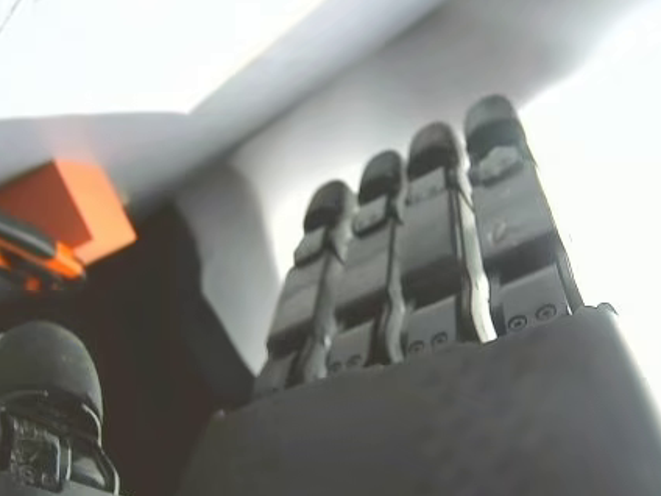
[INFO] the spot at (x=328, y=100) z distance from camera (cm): 45.9
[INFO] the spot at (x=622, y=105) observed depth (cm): 35.7
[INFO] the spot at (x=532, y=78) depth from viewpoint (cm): 38.3
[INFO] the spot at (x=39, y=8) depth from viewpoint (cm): 18.0
